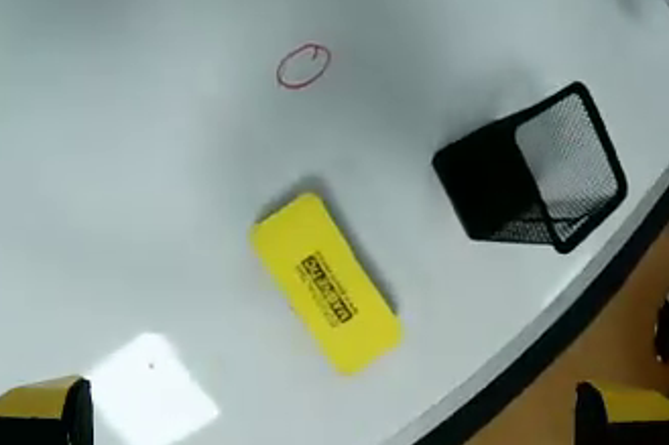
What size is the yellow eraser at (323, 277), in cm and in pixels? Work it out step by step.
Physical span ≈ 10.8 cm
Edges: (279, 211), (376, 357)
Apparent span = √((376 − 279)² + (357 − 211)²) = 175 px
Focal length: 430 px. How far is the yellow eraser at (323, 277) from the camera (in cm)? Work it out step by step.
Distance = focal length × physical span / apparent span = 430 × 10.8 / 175 = 26.5 cm
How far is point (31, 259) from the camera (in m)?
0.231
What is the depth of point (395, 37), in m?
0.298
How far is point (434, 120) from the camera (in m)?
0.300
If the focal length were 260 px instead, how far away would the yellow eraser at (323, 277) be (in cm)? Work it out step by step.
Distance = focal length × physical span / apparent span = 260 × 10.8 / 175 = 16.0 cm
